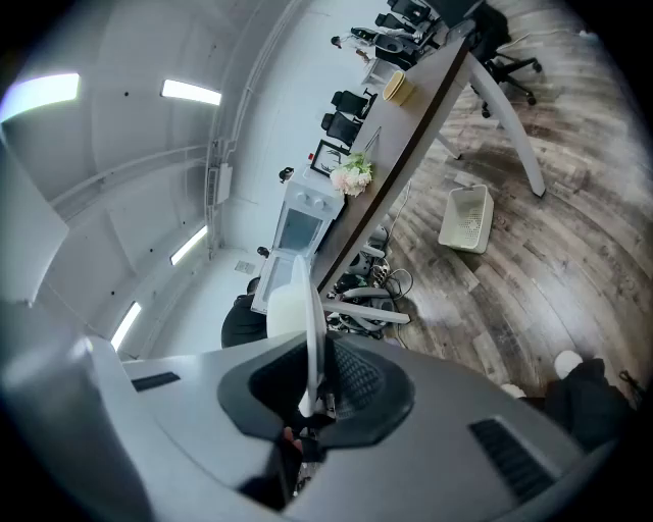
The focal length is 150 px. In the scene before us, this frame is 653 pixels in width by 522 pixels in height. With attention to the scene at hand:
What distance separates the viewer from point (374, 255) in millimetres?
1537

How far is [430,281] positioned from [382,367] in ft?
3.678

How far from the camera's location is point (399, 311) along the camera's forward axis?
1.111 meters

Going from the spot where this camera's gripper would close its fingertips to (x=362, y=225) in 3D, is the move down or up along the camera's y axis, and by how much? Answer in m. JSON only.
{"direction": "up", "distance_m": 0.153}

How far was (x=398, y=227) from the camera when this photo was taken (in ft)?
4.757

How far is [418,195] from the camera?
4.145 feet

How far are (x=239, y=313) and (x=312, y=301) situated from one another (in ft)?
2.887

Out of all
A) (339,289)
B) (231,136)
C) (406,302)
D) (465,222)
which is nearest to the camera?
(465,222)

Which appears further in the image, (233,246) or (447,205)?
(233,246)

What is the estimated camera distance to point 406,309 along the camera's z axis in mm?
1047

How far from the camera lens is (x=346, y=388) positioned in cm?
7.7

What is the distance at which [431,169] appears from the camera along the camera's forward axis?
44.96 inches

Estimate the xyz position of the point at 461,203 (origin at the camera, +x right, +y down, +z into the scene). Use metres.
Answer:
(0.862, -0.344, 0.761)

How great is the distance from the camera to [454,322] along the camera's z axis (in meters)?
0.678

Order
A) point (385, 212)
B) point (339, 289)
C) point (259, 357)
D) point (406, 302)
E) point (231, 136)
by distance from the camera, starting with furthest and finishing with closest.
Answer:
point (231, 136) > point (339, 289) > point (406, 302) > point (385, 212) > point (259, 357)

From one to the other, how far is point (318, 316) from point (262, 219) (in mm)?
4663

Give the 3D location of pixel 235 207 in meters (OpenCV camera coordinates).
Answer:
(-2.585, -1.438, 3.942)

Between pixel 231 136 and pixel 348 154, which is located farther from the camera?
pixel 231 136

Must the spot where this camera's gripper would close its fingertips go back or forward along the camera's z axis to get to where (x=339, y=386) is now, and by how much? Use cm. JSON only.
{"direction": "back", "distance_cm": 2.5}

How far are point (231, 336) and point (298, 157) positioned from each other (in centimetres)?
371.1

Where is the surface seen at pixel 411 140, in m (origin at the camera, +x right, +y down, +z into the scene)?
(0.208, -0.285, 0.292)

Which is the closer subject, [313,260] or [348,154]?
[348,154]

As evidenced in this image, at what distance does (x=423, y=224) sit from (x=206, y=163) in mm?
3818

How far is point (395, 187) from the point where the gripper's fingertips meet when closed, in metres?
0.418

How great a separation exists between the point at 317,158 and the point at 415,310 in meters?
1.121

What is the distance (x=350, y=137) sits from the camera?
7.392 feet

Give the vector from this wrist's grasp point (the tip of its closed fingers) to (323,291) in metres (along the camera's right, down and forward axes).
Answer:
(0.000, 0.102, 0.596)
